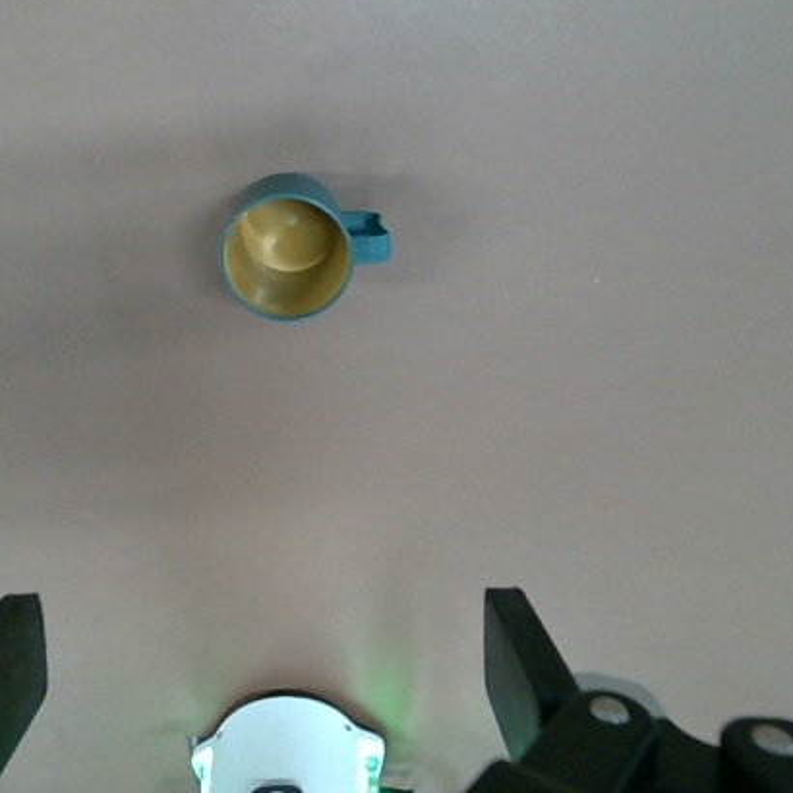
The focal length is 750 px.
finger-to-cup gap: 41 centimetres
